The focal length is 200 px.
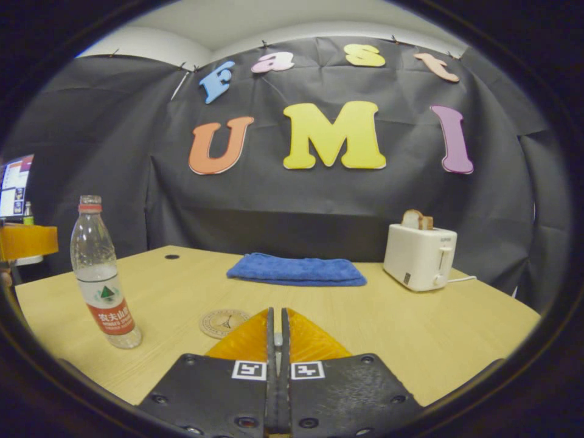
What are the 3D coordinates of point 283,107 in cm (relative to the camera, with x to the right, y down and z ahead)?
(-2.5, -51.7, 68.3)

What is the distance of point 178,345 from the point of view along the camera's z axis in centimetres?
18.3

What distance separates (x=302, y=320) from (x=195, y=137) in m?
0.991

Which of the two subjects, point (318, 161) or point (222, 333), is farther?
point (318, 161)

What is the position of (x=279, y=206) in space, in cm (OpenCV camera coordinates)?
(-4.2, -4.8, 66.7)

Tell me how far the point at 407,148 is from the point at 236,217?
2.223 feet

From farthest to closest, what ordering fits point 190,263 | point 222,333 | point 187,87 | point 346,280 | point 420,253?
point 187,87 > point 190,263 > point 346,280 > point 420,253 > point 222,333

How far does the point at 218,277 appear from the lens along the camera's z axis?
0.475 m

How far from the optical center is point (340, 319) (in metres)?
0.298

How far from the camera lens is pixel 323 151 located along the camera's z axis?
2.077ft

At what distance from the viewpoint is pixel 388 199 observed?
57.1 centimetres

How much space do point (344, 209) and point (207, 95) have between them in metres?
1.026

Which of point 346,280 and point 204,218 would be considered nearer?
point 346,280

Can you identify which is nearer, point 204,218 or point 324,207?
point 324,207

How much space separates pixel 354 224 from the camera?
0.608m

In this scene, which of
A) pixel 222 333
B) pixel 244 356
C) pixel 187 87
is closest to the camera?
pixel 244 356

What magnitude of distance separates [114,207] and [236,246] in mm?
687

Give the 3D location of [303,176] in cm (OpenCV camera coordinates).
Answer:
(4.1, -16.3, 65.0)

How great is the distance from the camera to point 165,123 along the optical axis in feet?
2.923

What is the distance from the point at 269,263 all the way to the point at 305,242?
0.157 m

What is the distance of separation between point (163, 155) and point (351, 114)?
923 millimetres

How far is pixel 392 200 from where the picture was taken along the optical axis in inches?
22.33

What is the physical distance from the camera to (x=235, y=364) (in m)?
0.061
